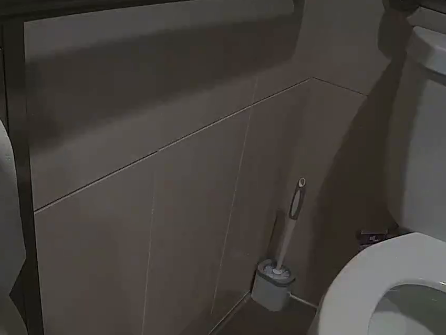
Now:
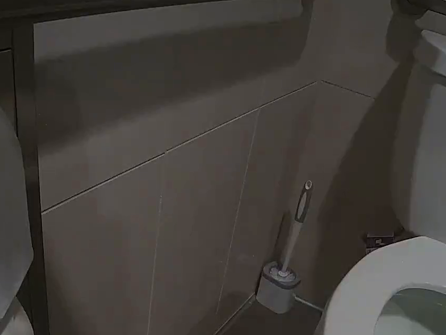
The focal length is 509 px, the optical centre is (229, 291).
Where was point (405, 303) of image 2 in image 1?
[400, 299]
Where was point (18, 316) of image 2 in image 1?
[11, 316]
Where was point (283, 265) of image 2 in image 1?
[277, 263]
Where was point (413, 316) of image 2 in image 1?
[407, 312]
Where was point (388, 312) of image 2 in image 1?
[382, 308]
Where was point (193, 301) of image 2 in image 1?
[187, 299]
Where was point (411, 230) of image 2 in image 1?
[405, 226]
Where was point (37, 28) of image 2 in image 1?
[27, 26]
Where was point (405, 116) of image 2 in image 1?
[398, 113]
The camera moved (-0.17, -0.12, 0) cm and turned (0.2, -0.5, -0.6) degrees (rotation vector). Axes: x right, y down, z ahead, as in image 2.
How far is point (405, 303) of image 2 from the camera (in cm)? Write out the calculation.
In image 1: (400, 299)
Lens distortion: small
Corrected for the turn = (400, 299) rotated by (-0.2, 0.5, 0.6) degrees = (405, 303)
Shift in x = 405 - 405 = 0 px, too small to triangulate
Depth by eye ~ 90.9 cm
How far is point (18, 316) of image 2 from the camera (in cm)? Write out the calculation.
In image 1: (11, 316)
Lens distortion: too large to triangulate
Depth by eye ~ 51.4 cm
